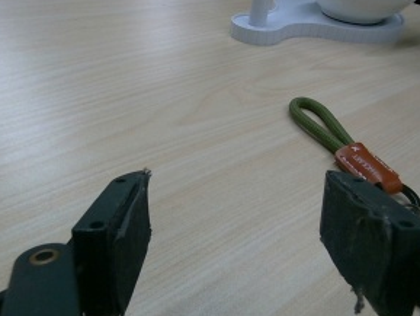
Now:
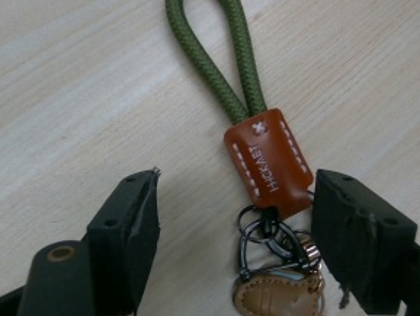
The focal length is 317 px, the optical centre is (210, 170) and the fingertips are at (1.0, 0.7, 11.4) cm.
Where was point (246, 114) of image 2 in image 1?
[344, 147]
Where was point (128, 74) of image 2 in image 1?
[273, 134]
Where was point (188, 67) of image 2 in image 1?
[303, 133]
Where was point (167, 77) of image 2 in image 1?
[294, 137]
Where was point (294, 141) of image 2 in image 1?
[379, 158]
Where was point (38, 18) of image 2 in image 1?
[226, 113]
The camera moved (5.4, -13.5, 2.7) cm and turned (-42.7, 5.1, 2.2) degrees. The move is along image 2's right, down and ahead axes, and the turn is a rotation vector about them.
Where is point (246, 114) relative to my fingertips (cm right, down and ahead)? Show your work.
In image 1: (344, 147)
Lens distortion: small
Without the rotation = (344, 147) rotated by (42.7, -5.1, -2.2) degrees = (355, -168)
Parallax in y = -168 − 114 = -282 px
Pixels from centre = -168 − 170 = -338 px
Depth = (focal length × move down − pixels from centre × move ahead) / parallax = (317 × (-13.5) − (-338) × 2.7) / (-282) = (-4279.5 − (-912.6)) / (-282) = -3366.9 / (-282) = 11.9 cm
Right of the camera = (x − centre x) × depth / focal length = (246 − 210) × 11.9 / 317 = 1.4 cm
Down from the camera = (y − centre y) × depth / focal length = (114 − 170) × 11.9 / 317 = -2.1 cm
From the fingertips = (right, down, depth) − fingertips = (1.4, -2.1, 11.9) − (1.0, 0.7, 11.4) = (0.4, -2.8, 0.5) cm
Between the fingers? no
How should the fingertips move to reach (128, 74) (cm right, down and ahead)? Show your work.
In image 1: (273, 134)
Lens distortion: small
Without the rotation = (273, 134) rotated by (42.7, -5.1, -2.2) degrees = (259, -197)
Parallax in y = -197 − 74 = -271 px
Pixels from centre = -197 − 170 = -367 px
Depth = (focal length × move down − pixels from centre × move ahead) / parallax = (317 × (-13.5) − (-367) × 2.7) / (-271) = (-4279.5 − (-990.9)) / (-271) = -3288.6 / (-271) = 12.1 cm
Right of the camera = (x − centre x) × depth / focal length = (128 − 210) × 12.1 / 317 = -3.1 cm
Down from the camera = (y − centre y) × depth / focal length = (74 − 170) × 12.1 / 317 = -3.7 cm
From the fingertips = (right, down, depth) − fingertips = (-3.1, -3.7, 12.1) − (1.0, 0.7, 11.4) = (-4.1, -4.4, 0.7) cm
Between the fingers? no
